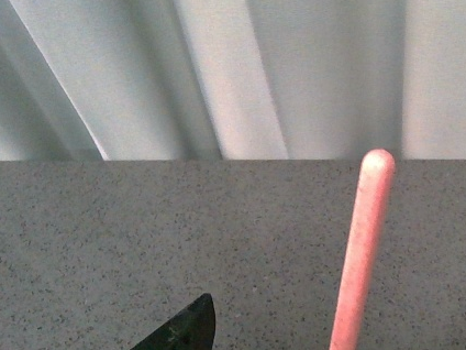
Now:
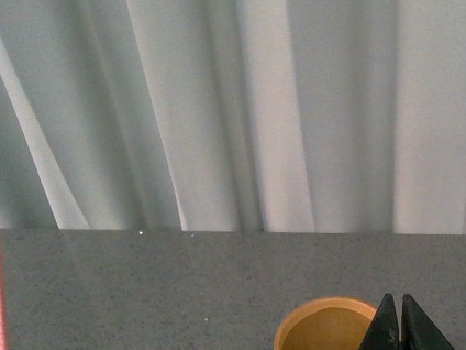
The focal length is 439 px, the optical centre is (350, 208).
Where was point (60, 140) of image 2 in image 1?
out of view
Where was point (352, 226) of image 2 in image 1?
[342, 149]
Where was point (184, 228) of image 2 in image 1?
[104, 157]
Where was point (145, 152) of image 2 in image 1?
[28, 47]
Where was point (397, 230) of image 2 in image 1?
[407, 154]
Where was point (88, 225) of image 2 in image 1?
out of view
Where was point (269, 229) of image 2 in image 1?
[225, 156]
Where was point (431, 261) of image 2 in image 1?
[458, 207]
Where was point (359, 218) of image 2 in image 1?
[353, 138]
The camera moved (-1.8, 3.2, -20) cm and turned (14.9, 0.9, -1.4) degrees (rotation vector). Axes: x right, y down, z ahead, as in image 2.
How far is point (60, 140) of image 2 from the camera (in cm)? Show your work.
Match in image 1: out of view, so can't triangulate
Depth ≈ 57.8 cm
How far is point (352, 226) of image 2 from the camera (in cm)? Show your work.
Match in image 1: (342, 149)
Lens distortion: small
Without the rotation = (342, 149) rotated by (-14.9, -0.9, 1.4) degrees = (335, 264)
Parallax in y = 264 - 226 = 38 px
Pixels from centre = 264 - 208 = 56 px
Depth = (focal length × move down - pixels from centre × move ahead) / parallax = (439 × 3.2 - 56 × (-20)) / 38 = (1404.8 - (-1120)) / 38 = 2524.8 / 38 = 66.4 cm
